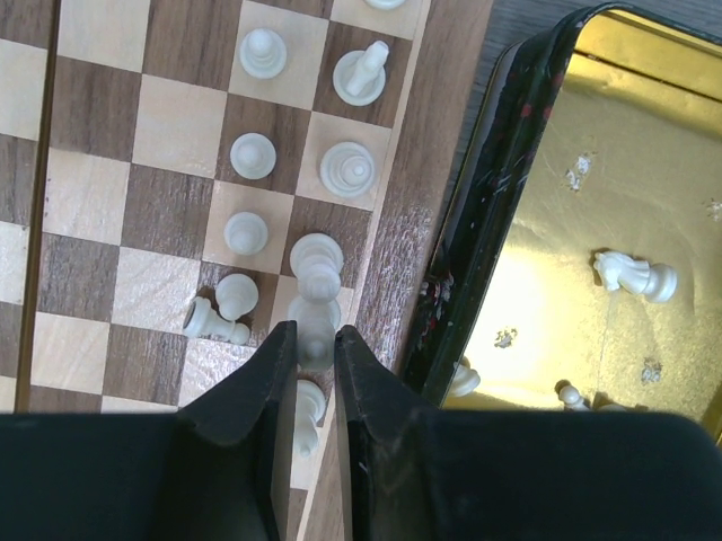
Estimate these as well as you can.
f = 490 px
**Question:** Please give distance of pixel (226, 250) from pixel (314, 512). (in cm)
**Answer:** approx. 12.1 cm

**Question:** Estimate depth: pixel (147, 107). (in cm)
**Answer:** approx. 16.4 cm

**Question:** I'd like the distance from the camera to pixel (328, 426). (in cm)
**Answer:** approx. 20.2 cm

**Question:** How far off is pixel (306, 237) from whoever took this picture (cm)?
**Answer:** approx. 17.7 cm

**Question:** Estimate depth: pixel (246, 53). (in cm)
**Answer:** approx. 15.9 cm

